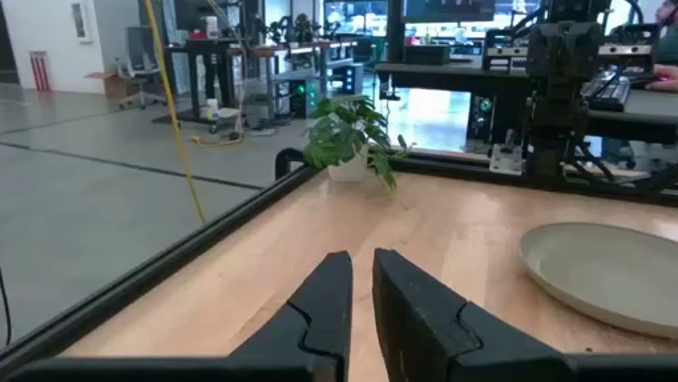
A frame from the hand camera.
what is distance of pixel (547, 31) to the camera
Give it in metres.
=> 0.501 metres
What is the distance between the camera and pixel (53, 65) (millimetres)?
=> 4768 millimetres
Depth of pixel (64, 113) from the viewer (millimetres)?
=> 4374 millimetres
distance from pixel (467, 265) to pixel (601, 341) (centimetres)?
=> 13.6 centimetres
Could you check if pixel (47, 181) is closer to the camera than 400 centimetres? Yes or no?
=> Yes
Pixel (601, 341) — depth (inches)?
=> 14.0 inches
